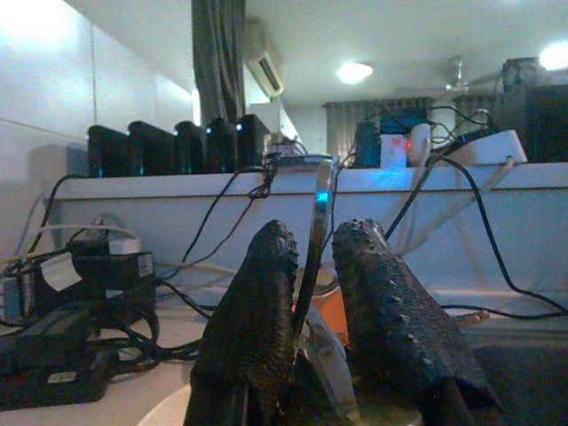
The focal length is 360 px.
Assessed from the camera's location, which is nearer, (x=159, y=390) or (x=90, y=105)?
(x=159, y=390)

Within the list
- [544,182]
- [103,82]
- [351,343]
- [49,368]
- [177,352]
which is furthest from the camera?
[103,82]

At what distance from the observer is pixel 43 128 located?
662 mm

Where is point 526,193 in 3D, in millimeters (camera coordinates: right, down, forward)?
(362, -29, 541)

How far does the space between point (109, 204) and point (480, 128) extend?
651 mm

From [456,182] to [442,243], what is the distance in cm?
9.7

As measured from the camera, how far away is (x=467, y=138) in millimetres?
557

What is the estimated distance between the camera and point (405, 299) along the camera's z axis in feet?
0.211

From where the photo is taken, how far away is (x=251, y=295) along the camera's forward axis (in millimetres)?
69

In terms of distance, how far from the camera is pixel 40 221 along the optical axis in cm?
64.5

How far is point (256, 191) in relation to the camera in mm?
504

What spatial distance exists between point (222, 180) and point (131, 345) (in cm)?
28.3

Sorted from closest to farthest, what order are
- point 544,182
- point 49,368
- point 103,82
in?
point 49,368 → point 544,182 → point 103,82

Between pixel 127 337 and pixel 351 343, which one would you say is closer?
pixel 351 343

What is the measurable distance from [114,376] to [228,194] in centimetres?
31.6

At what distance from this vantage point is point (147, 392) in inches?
14.37

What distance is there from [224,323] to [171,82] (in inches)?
49.21

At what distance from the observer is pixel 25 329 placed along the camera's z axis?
0.360 m

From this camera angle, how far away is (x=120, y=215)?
662 mm

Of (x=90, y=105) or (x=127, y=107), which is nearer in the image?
(x=90, y=105)

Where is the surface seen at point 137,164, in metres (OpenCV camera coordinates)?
(-0.285, -0.092, 0.677)

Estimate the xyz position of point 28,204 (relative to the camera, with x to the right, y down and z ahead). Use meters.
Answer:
(-0.453, -0.015, 0.624)

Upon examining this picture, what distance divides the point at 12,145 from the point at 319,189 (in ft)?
2.306
